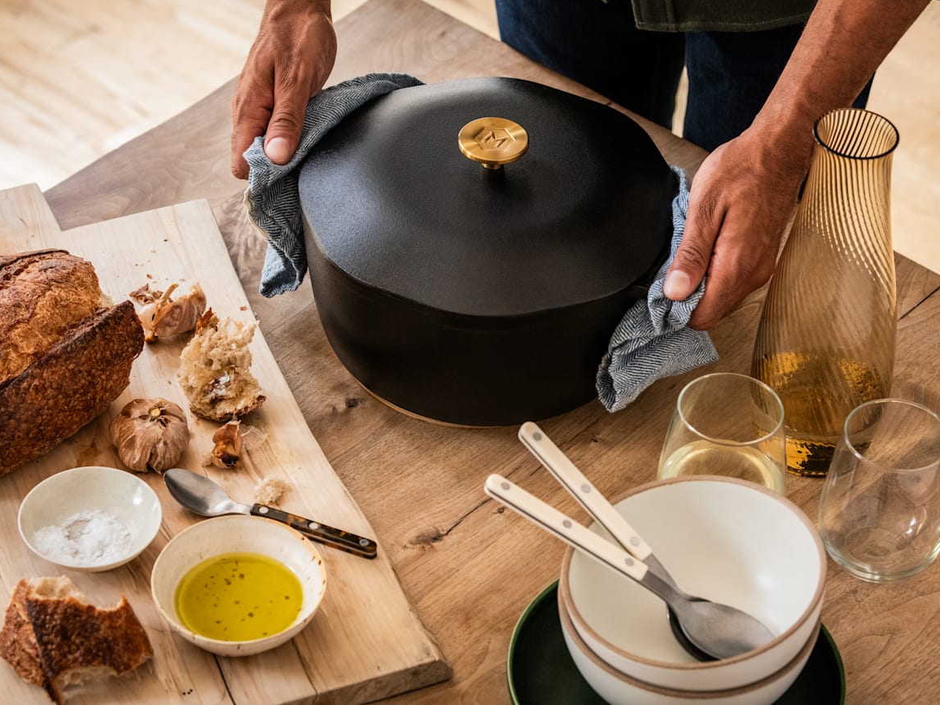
In the comparison of the dutch oven lid and the stainless steel spoon at (680, 613), the larger is the dutch oven lid.
The camera's distance to the amber glass carafe comes out to 119.7 cm.
The dutch oven lid is at a depth of 120.6 cm.
The actual distance between the white ceramic bowl at (703, 564) and the stainless steel spoon at (680, 613) is close to 5.2 cm.
The width of the white ceramic bowl at (703, 564) is 15.8 cm.
From the viewpoint of this photo, the white ceramic bowl at (703, 564) is 110.5 cm away.
